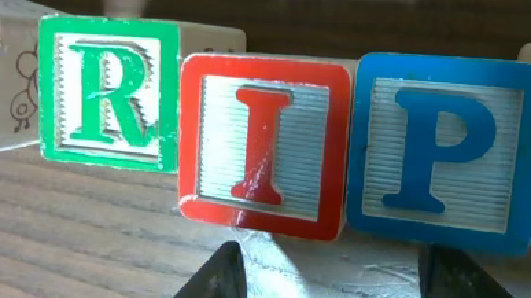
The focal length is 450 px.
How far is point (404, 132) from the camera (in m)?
0.07
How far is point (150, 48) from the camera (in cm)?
8.0
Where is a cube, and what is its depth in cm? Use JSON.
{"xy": [452, 114], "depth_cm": 6.8}
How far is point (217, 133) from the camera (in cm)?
7.8
